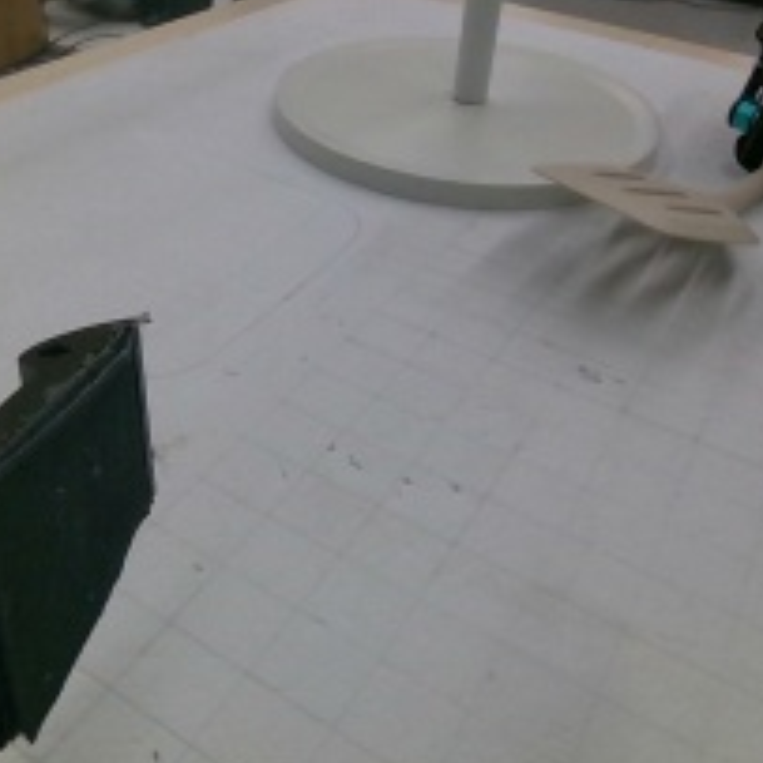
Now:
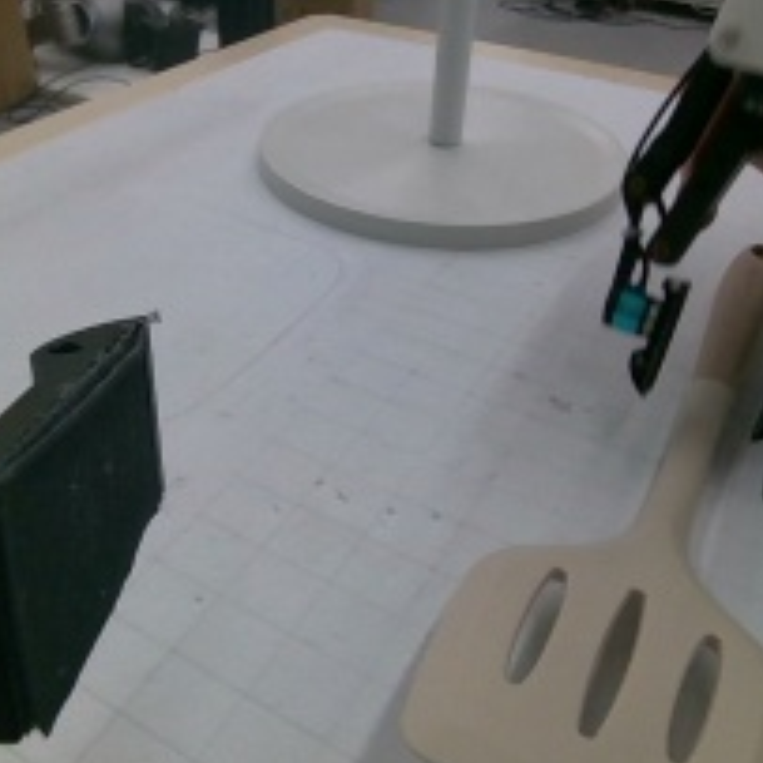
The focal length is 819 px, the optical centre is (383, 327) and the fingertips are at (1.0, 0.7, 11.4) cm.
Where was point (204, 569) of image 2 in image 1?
[206, 536]
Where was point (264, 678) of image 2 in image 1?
[268, 655]
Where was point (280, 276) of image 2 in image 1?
[292, 229]
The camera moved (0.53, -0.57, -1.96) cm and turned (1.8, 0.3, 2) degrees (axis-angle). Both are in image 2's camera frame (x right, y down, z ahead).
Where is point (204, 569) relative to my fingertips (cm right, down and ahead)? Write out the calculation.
Match in image 1: (206, 536)
Lens distortion: small
Corrected for the turn = (206, 536) rotated by (-1.8, -0.3, -2) degrees = (208, 570)
Parallax in x = 208 - 204 = 4 px, too small to triangulate
Depth by eye ≈ 23.4 cm
Right of the camera = (x - centre x) * depth / focal length = (204 - 383) * 23.4 / 819 = -5.1 cm
Down from the camera = (y - centre y) * depth / focal length = (569 - 327) * 23.4 / 819 = 6.9 cm
From the fingertips = (right, down, depth) - fingertips = (-5.1, 6.9, 23.4) - (1.0, 0.7, 11.4) = (-6.1, 6.2, 12.0) cm
Would the fingertips close on that exact spot? no
